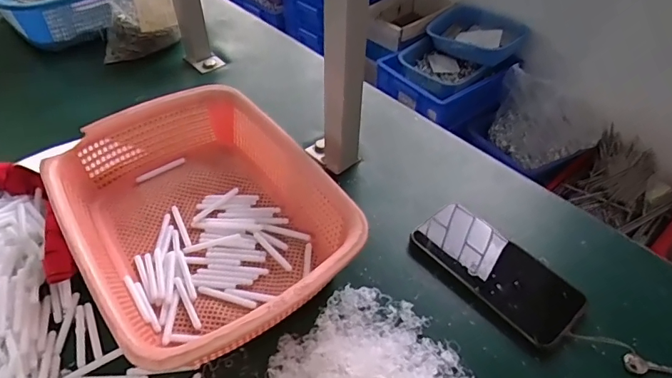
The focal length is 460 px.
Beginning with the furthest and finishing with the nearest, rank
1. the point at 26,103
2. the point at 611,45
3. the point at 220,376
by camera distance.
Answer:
the point at 611,45 → the point at 26,103 → the point at 220,376

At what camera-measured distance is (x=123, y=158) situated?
20.23 inches

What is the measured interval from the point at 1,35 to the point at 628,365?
38.11 inches

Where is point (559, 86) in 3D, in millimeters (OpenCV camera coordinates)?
(572, -262, 1173)

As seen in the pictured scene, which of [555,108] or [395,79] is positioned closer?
[555,108]

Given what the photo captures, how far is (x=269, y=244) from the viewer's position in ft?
1.496

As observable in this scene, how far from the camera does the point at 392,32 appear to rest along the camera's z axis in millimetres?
1417

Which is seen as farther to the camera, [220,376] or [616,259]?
[616,259]

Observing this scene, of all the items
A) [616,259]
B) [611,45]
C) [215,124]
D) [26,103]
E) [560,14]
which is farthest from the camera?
[560,14]

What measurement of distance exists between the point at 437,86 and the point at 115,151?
3.267 ft

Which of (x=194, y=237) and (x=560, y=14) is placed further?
(x=560, y=14)

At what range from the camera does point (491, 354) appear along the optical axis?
15.48 inches

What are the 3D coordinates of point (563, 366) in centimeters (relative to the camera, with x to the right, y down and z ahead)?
(19.1, 15.0, 38.6)

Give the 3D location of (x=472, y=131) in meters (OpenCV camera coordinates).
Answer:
(0.413, -0.174, 1.386)

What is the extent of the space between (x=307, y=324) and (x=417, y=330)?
9.8 centimetres

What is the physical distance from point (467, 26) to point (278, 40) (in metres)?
0.923

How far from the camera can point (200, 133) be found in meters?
0.551

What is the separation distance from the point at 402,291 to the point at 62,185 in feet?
1.112

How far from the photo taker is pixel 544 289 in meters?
0.424

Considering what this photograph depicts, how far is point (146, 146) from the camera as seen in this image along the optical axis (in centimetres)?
52.5

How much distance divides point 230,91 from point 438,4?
1227 millimetres

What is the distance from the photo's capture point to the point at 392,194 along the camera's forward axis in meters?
0.515

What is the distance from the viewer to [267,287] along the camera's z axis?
0.432 meters
